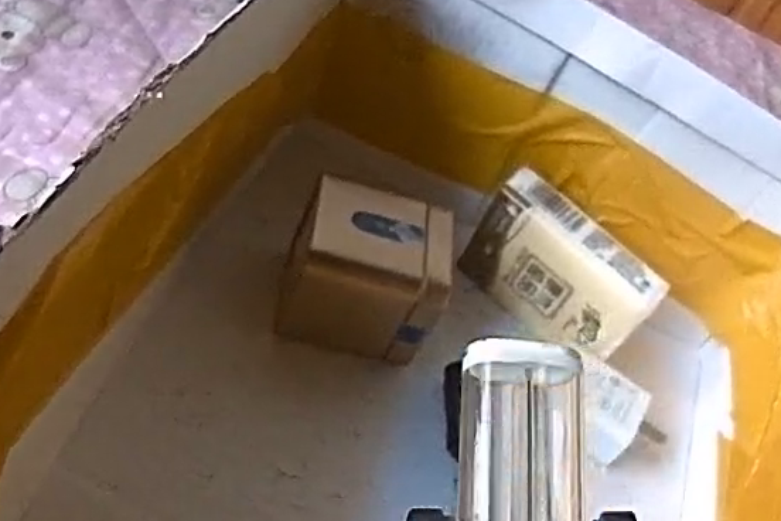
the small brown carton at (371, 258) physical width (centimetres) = 5.5
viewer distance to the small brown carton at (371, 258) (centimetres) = 28.6
